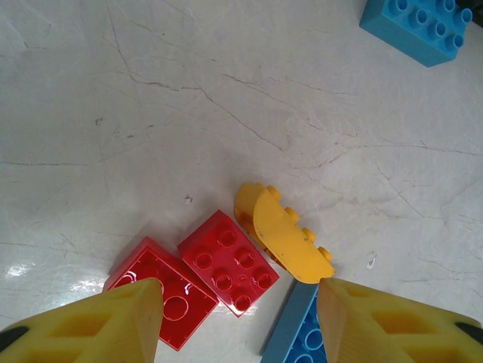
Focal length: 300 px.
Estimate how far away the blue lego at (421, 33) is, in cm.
19.2
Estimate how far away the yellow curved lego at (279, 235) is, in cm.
15.0
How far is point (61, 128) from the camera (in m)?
0.143
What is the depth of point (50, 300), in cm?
14.9
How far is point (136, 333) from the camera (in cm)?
7.1
